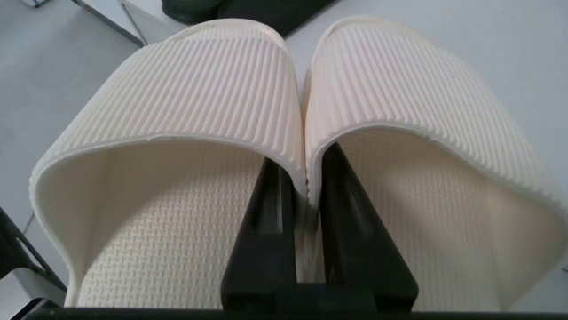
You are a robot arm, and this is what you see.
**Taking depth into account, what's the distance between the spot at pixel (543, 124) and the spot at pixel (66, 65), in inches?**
73.1 in.

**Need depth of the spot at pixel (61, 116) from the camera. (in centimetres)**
133.4 cm.

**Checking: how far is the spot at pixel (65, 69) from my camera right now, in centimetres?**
145.4 cm.

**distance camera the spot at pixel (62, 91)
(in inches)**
54.9 in.

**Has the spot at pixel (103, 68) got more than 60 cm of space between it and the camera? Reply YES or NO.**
YES.

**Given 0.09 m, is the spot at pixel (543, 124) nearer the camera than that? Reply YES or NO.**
NO.

